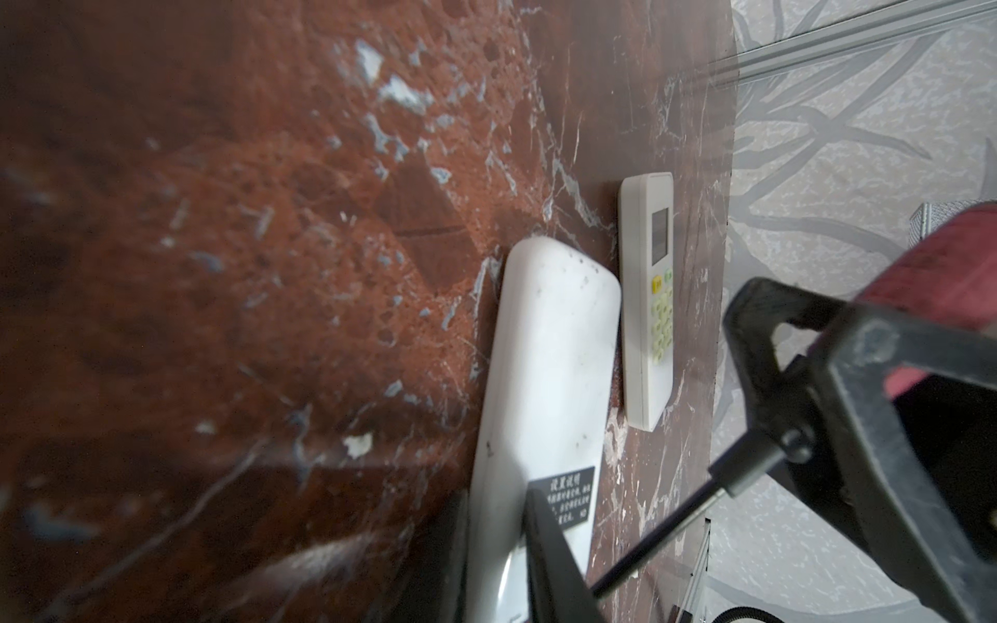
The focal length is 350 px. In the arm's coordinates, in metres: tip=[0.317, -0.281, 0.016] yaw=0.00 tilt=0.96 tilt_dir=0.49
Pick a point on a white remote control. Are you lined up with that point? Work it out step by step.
White remote control: at (645, 191)
Where the gripper would land if lowered straight down: (493, 512)
Offset right in the image: about 0.103 m
Offset up in the image: about 0.098 m
Image right, in the arm's axes = (cos(yaw), sin(yaw)) = (cos(0.00), sin(0.00)) = (1.000, 0.000)
Image up, in the arm's axes = (-sin(yaw), cos(yaw)) = (0.000, 1.000)
Move = offset right * image right + offset up * image up = 0.103 * (1.000, 0.000) + 0.098 * (0.000, 1.000) = (0.103, 0.098) m
New position = tip + move = (0.317, -0.281) + (0.103, 0.098) = (0.420, -0.183) m
Distance to move = sqrt(0.103^2 + 0.098^2) = 0.142 m
Lined up (within 0.02 m)? 0.142 >= 0.02, so no
